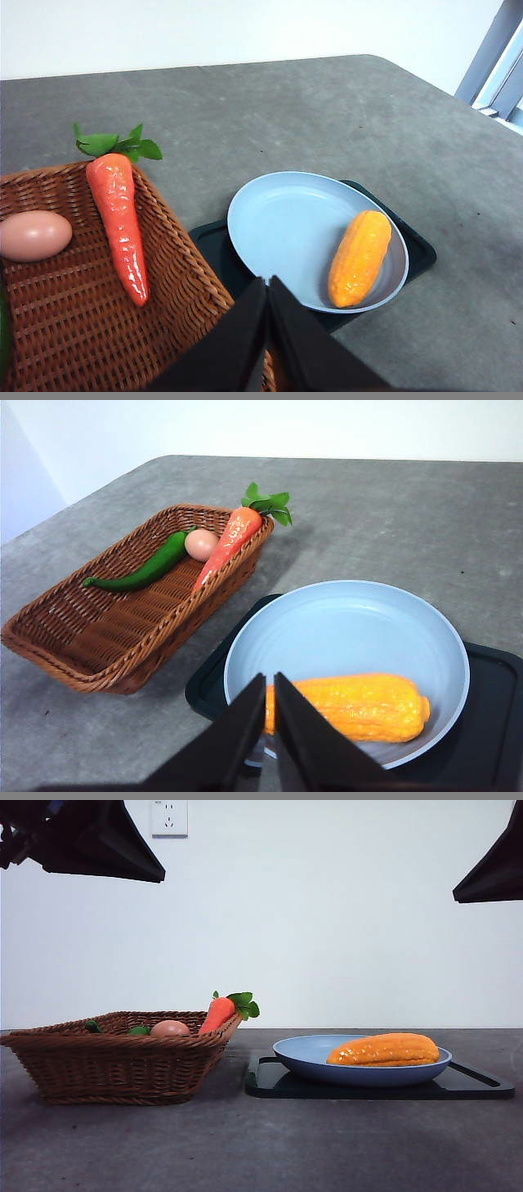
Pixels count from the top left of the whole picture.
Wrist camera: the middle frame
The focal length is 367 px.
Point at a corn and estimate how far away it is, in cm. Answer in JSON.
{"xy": [351, 707], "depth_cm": 25.4}
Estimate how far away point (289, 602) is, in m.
0.38
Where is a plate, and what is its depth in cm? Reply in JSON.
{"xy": [351, 629], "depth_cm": 36.0}
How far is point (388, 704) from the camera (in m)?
0.25
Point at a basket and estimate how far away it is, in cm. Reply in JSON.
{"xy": [123, 621], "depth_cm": 44.3}
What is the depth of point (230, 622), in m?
0.42
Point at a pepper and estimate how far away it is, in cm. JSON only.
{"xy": [143, 567], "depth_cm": 47.2}
